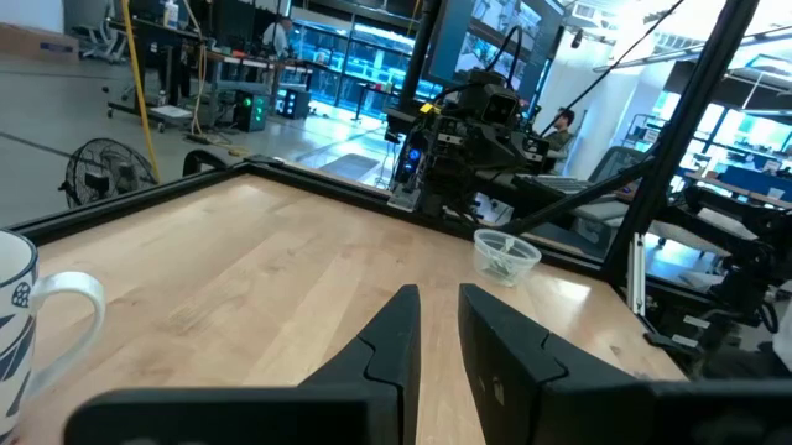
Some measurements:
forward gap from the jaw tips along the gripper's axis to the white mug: 7.7 centimetres
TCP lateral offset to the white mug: 19.5 centimetres to the left
